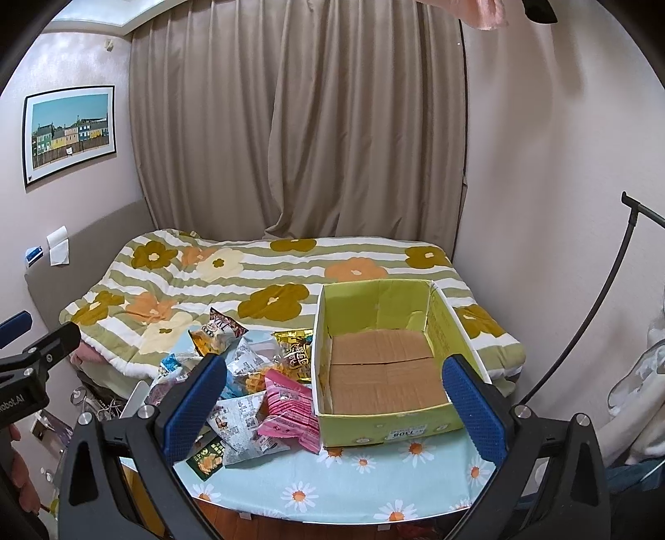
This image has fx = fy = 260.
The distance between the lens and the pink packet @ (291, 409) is 340 millimetres.
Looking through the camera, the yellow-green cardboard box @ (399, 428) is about 303 millimetres away.
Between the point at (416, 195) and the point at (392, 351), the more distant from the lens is the point at (416, 195).
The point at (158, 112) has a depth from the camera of 1110 millimetres.
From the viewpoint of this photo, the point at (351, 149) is 1302 millimetres away.
